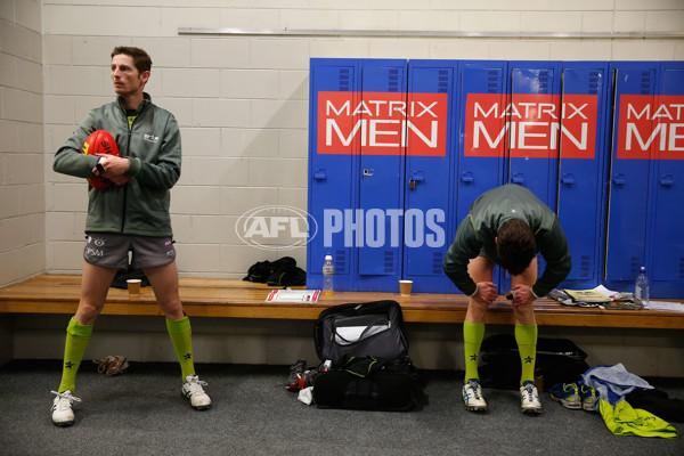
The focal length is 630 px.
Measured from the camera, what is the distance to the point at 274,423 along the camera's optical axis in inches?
112

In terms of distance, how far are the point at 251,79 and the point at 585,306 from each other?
7.74ft

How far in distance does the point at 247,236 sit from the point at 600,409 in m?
2.23

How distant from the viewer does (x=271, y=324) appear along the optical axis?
369 cm

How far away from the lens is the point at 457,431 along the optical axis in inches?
110

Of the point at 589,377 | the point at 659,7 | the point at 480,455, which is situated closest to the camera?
the point at 480,455

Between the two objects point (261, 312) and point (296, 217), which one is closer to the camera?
point (261, 312)

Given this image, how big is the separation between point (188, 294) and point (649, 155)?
8.87ft

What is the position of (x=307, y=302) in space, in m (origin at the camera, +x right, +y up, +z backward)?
(-0.19, -0.40, -3.36)

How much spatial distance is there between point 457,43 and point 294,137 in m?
1.15

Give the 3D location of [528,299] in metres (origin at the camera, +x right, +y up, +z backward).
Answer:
(0.87, -0.33, -2.92)

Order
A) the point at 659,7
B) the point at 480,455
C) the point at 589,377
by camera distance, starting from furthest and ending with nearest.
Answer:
the point at 659,7
the point at 589,377
the point at 480,455

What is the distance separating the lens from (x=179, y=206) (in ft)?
13.0

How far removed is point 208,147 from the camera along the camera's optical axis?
394cm

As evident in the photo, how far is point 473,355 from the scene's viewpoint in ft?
10.1

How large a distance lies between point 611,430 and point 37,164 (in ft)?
11.4

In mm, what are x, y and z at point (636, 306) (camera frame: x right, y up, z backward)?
(1567, -415, -3338)

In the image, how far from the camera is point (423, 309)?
10.9ft

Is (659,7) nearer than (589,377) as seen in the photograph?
No

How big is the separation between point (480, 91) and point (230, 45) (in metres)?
1.55

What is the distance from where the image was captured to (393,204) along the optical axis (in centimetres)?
359

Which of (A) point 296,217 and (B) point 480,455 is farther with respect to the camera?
(A) point 296,217

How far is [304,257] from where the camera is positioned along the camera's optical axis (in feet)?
13.1
